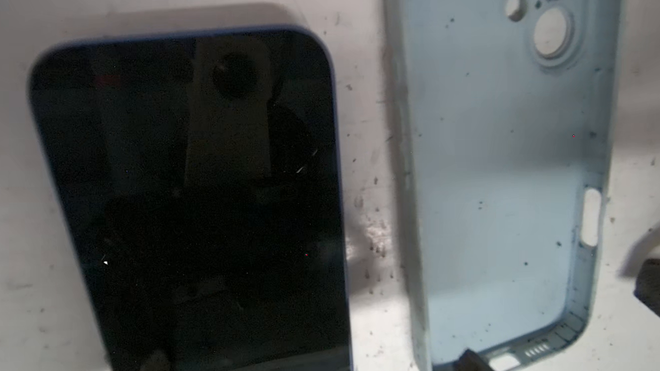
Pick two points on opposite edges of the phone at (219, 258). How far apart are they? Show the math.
Actual size ~ 7.2 cm
Edge pixels: (81, 268), (344, 250)
Apparent size = sqrt((344 - 81)**2 + (268 - 250)**2) = 264 px
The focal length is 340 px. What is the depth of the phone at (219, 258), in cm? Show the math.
Depth = focal length * actual size / apparent size = 340 * 7.2 / 264 = 9.3 cm
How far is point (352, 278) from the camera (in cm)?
11.6
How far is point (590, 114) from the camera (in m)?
0.120
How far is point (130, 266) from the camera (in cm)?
9.2
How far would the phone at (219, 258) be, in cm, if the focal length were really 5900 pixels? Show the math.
Depth = focal length * actual size / apparent size = 5900 * 7.2 / 264 = 160.9 cm
